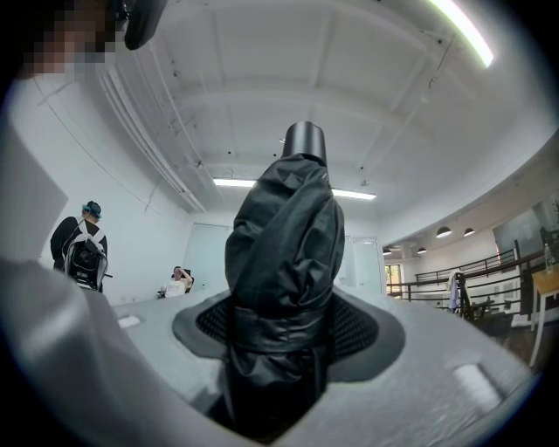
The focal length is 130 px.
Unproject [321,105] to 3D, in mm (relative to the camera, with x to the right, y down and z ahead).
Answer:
(720, -2047, 1836)

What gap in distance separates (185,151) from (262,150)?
1691mm

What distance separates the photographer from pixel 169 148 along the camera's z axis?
2034 millimetres

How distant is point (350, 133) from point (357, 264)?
326.9 centimetres

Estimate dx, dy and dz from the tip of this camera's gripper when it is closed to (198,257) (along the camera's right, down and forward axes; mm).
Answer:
(-2121, 886, 2921)

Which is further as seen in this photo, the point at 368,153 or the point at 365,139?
the point at 368,153

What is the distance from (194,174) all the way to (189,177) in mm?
161

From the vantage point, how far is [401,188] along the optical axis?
2.799 meters

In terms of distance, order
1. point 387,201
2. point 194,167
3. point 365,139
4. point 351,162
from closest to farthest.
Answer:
point 365,139 → point 194,167 → point 351,162 → point 387,201

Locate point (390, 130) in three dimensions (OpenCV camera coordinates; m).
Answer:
(2.288, -1.887, 1.949)

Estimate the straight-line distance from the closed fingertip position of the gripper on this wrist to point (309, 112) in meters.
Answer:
2.826

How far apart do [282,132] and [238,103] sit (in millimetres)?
1029

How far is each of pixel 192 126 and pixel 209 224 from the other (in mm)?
2483

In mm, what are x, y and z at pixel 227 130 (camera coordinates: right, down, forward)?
(-1133, -1914, 2363)

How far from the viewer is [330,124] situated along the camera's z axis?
215.8 centimetres

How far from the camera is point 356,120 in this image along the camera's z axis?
198.2 cm

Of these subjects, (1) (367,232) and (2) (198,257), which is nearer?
(2) (198,257)

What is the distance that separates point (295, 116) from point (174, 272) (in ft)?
12.817

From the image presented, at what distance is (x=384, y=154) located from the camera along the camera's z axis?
2402 millimetres

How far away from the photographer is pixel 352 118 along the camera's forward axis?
1957 mm

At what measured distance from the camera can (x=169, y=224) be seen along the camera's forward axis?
2.699 m

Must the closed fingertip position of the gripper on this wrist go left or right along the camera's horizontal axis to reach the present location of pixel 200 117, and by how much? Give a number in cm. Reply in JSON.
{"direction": "left", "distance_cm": 162.6}

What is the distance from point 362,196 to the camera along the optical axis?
264.5 cm

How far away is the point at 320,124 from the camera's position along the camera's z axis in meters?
2.188

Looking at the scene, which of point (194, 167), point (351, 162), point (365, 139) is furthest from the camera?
point (351, 162)

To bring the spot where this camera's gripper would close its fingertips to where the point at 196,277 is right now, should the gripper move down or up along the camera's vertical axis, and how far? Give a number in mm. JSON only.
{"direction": "down", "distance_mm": 1351}
